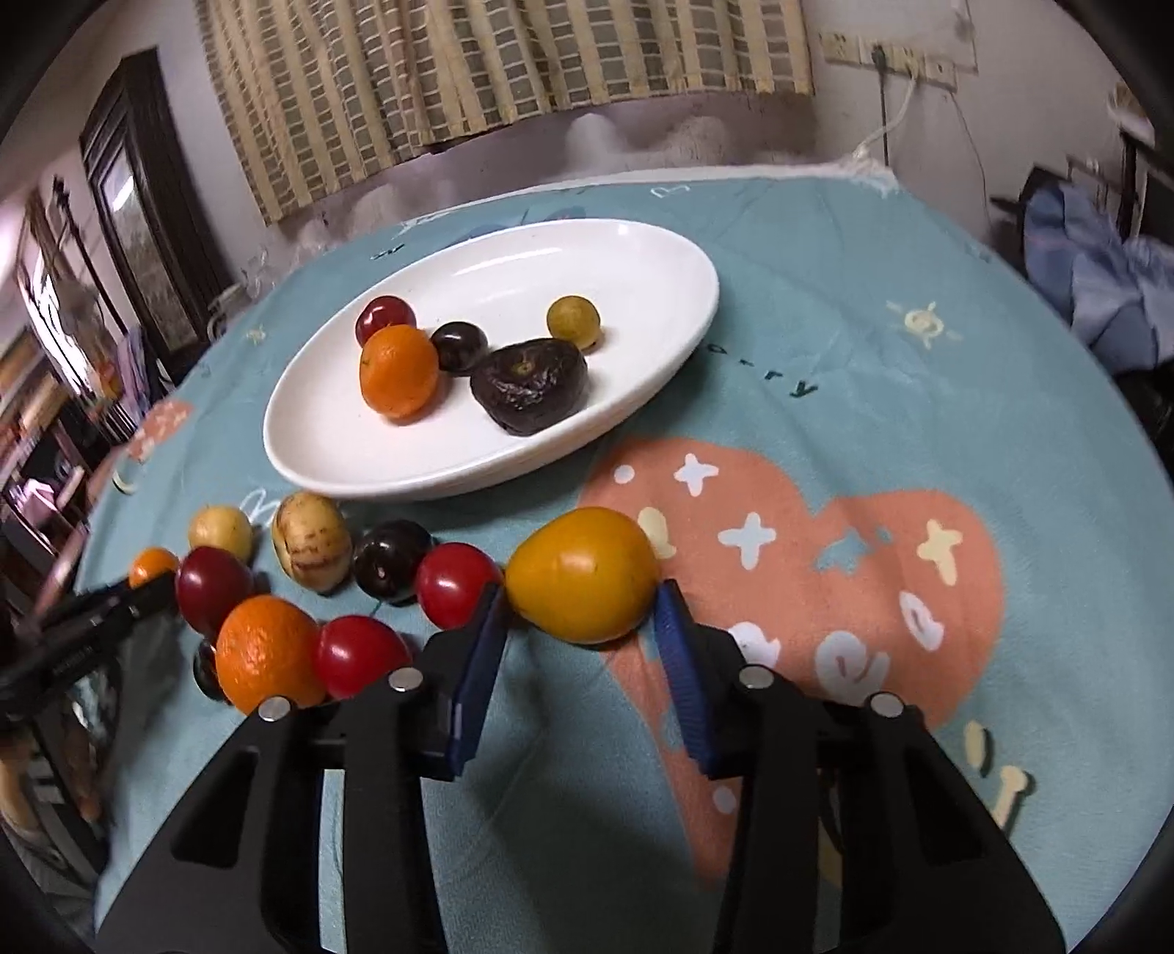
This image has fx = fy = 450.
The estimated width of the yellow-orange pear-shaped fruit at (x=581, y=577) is 39 millimetres.
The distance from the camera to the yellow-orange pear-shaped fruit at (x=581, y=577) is 109 millimetres.
